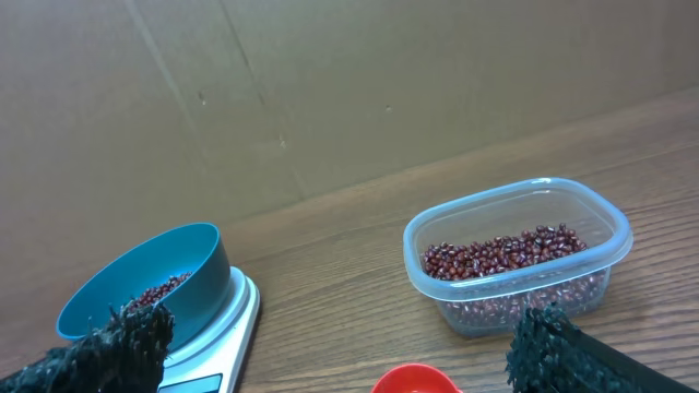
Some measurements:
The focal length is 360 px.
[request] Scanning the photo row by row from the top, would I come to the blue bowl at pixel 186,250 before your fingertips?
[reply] Yes.
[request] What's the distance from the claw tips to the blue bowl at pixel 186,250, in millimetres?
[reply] The fingertips are 403 millimetres from the blue bowl at pixel 186,250.
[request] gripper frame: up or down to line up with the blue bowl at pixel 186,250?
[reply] To aim directly at the blue bowl at pixel 186,250, the end effector must shift, in its own frame, down.
